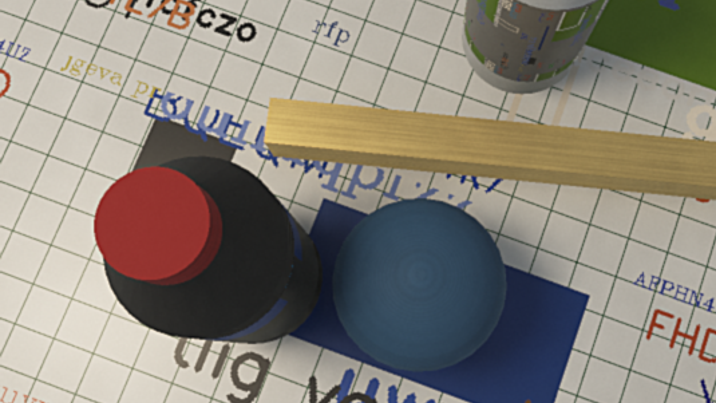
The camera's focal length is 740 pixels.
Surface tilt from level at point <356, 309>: 51 deg
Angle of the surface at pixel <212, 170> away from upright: 32 deg
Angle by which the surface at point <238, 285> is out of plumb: 32 deg
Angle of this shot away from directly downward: 13 deg
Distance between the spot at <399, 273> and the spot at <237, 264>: 0.06 metres
